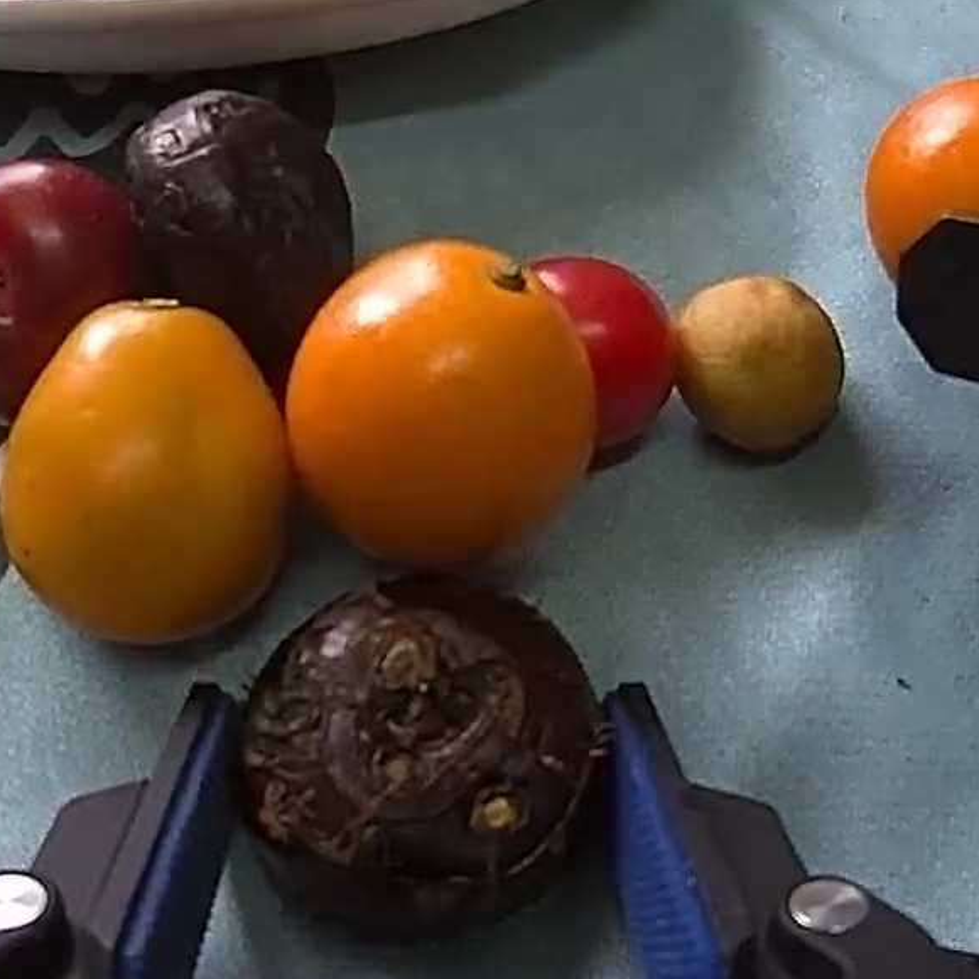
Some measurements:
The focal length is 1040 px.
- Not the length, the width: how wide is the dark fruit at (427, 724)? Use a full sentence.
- Measured across, the dark fruit at (427, 724) comes to 3.8 centimeters.
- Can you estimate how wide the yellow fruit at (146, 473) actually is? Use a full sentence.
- In reality, the yellow fruit at (146, 473) is 3.4 centimeters wide.
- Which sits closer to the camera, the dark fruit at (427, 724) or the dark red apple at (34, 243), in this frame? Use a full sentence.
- Between the dark fruit at (427, 724) and the dark red apple at (34, 243), the lens is nearest to the dark fruit.
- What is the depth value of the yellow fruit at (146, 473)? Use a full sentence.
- Relative to the camera, the yellow fruit at (146, 473) sits at a depth of 11.2 centimeters.
